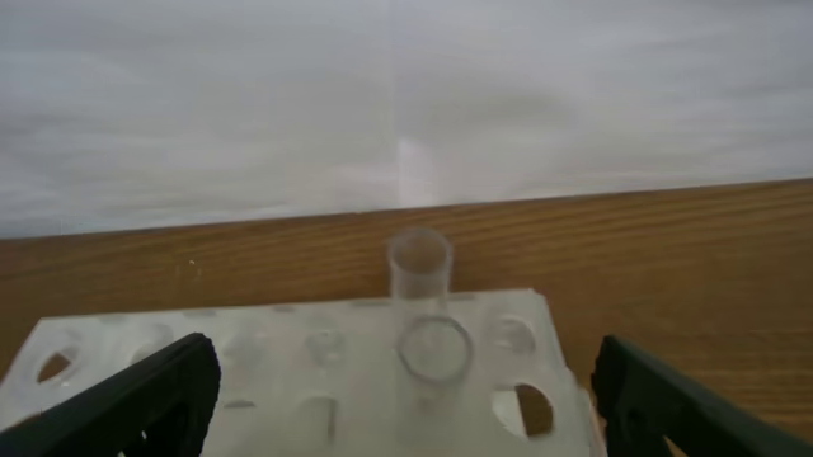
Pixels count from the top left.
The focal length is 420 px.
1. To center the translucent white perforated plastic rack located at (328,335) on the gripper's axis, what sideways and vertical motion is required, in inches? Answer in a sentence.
To center the translucent white perforated plastic rack located at (328,335) on the tool axis, the gripper moves 1.4 in to the left and 2.3 in down.
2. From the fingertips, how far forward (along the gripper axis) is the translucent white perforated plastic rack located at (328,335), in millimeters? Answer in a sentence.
Measured along the approach axis, the fingertips are short of the translucent white perforated plastic rack located at (328,335) by 72 mm.
